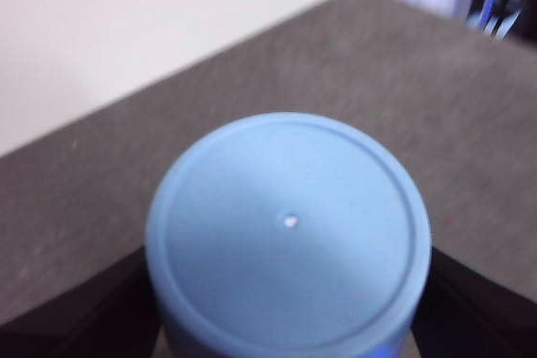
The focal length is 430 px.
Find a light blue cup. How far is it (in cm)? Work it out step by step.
Position in the image: (288, 236)
Edges: (147, 248), (429, 248)
Span in pixels = 429 − 147 = 282 px
Physical span ≈ 5.8 cm
Distance = focal length × physical span ÷ span in pixels = 430 × 5.8 ÷ 282 = 8.8 cm
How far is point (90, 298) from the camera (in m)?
0.089
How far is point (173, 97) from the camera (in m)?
0.740
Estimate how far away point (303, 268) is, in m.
0.084
